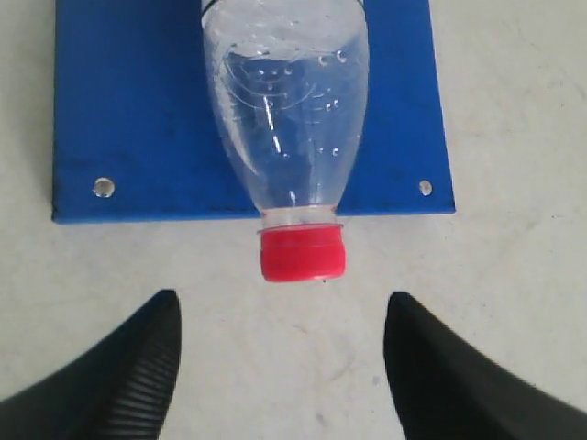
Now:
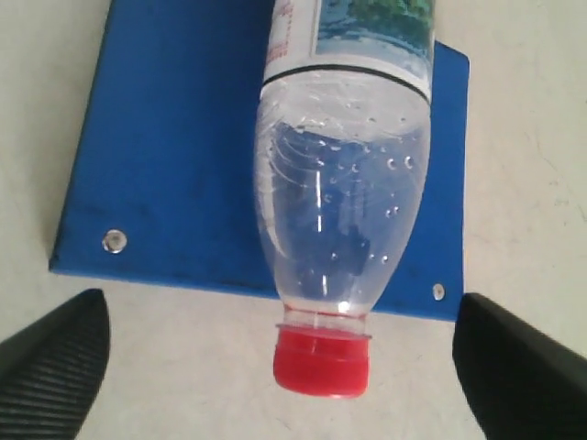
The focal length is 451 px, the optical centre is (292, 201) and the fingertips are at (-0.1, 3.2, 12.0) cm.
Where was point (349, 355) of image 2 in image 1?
[323, 241]
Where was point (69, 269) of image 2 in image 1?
[69, 217]
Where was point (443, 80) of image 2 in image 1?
out of view
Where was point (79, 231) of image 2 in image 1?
[70, 183]
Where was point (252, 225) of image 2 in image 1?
[221, 152]
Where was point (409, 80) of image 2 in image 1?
out of view
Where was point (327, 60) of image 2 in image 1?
out of view
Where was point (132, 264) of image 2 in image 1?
[125, 205]
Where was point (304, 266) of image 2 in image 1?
[270, 174]
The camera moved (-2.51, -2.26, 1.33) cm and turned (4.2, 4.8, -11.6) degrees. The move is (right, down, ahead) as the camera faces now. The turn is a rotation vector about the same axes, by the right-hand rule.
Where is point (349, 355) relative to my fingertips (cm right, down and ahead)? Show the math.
In image 1: (323, 241)
Lens distortion: small
Corrected for the turn = (323, 241) rotated by (-4.2, -4.8, 11.6) degrees = (273, 276)
Shift in y = 276 - 355 = -79 px
Pixels from centre = 276 - 201 = 75 px
Depth = (focal length * move down - pixels from centre * move ahead) / shift = (451 * (-2.26) - 75 * 1.33) / (-79) = (-1019.26 - 99.75) / (-79) = -1119.01 / (-79) = 14.2 cm
Right of the camera = (x - centre x) * depth / focal length = (349 - 292) * 14.2 / 451 = 1.8 cm
Down from the camera = (y - centre y) * depth / focal length = (355 - 201) * 14.2 / 451 = 4.8 cm
From the fingertips = (right, down, depth) - fingertips = (1.8, 4.8, 14.2) - (-0.1, 3.2, 12.0) = (1.9, 1.6, 2.2) cm
Between the fingers? no
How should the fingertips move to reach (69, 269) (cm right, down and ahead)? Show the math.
In image 1: (69, 217)
Lens distortion: small
Corrected for the turn = (69, 217) rotated by (-4.2, -4.8, 11.6) degrees = (18, 200)
Shift in y = 200 - 269 = -69 px
Pixels from centre = 200 - 201 = -1 px
Depth = (focal length * move down - pixels from centre * move ahead) / shift = (451 * (-2.26) - (-1) * 1.33) / (-69) = (-1019.26 - (-1.33)) / (-69) = -1017.93 / (-69) = 14.8 cm
Right of the camera = (x - centre x) * depth / focal length = (69 - 292) * 14.8 / 451 = -7.3 cm
Down from the camera = (y - centre y) * depth / focal length = (269 - 201) * 14.8 / 451 = 2.2 cm
From the fingertips = (right, down, depth) - fingertips = (-7.3, 2.2, 14.8) - (-0.1, 3.2, 12.0) = (-7.2, -1.0, 2.8) cm
Between the fingers? no
